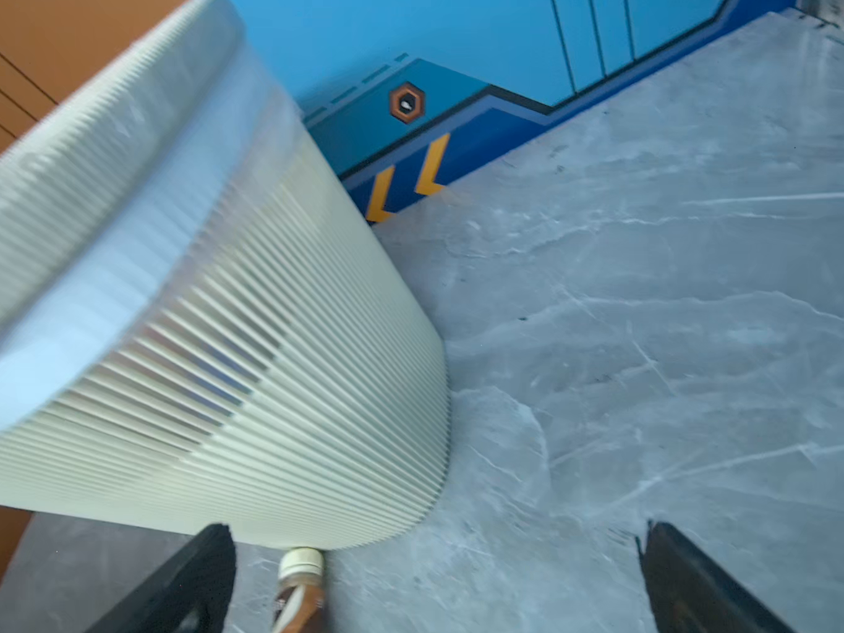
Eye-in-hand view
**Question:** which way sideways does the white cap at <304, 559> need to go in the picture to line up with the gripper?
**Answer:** right

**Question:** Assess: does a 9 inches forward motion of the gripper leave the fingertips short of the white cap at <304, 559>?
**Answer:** no

